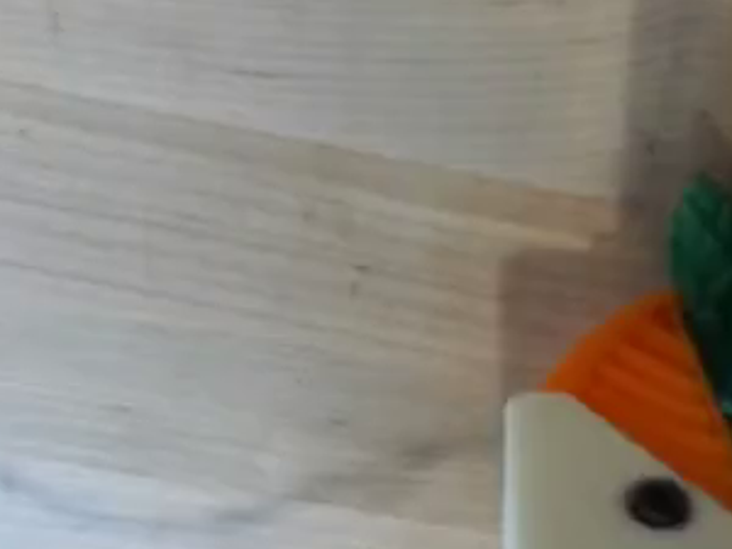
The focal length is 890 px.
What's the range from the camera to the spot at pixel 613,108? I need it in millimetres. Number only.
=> 176
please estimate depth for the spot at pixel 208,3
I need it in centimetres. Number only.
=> 18.0
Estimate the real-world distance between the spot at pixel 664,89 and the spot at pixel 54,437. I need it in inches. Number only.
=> 6.4
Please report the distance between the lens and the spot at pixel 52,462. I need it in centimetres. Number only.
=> 23.0
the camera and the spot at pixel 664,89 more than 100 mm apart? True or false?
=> true
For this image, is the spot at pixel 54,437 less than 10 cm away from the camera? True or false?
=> false
